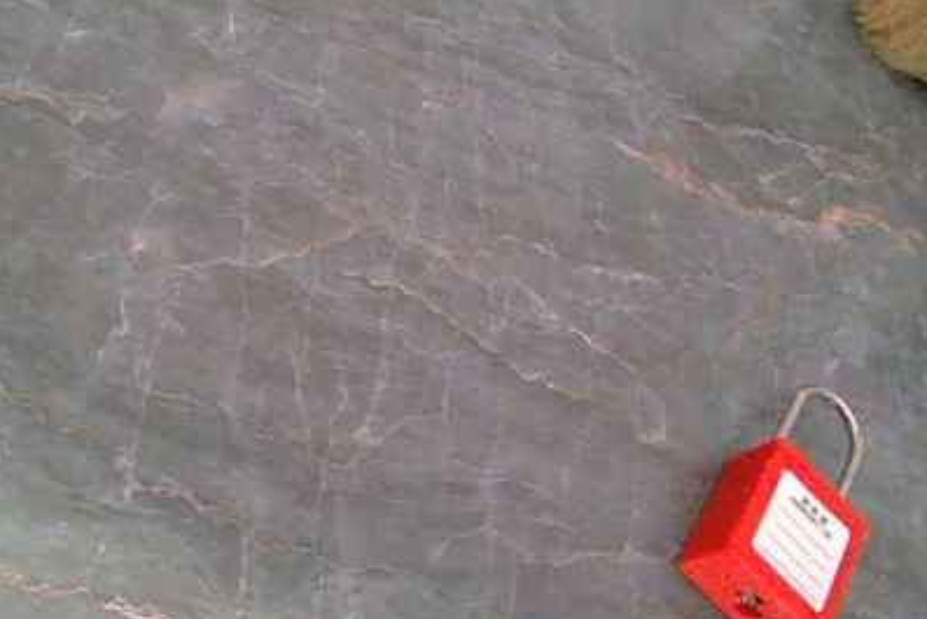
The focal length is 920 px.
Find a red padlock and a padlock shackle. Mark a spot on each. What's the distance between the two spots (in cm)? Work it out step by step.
Red padlock: pixel (778, 540), depth ~ 24.2 cm
Padlock shackle: pixel (851, 423), depth ~ 28.9 cm
Gap across the image ~ 5.5 cm
Depth gap = 28.9 - 24.2 = 4.7 cm
Distance = sqrt(gap across the image**2 + depth gap**2) = sqrt(5.5**2 + 4.7**2) = 7.2 cm
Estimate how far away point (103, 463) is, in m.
0.194
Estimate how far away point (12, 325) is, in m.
0.195
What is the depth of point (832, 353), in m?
0.312
